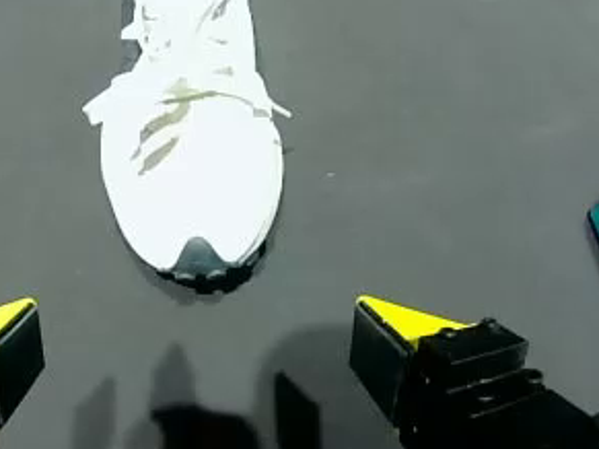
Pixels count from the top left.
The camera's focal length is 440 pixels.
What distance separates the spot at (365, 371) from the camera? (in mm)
The distance between the lens and the spot at (365, 371) is 114 mm.
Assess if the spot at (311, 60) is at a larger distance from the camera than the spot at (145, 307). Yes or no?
Yes
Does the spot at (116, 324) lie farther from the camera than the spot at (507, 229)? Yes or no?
No
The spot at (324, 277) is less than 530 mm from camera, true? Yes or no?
Yes
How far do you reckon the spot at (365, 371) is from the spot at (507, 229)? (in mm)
The distance of the spot at (365, 371) from the spot at (507, 229) is about 207 mm.
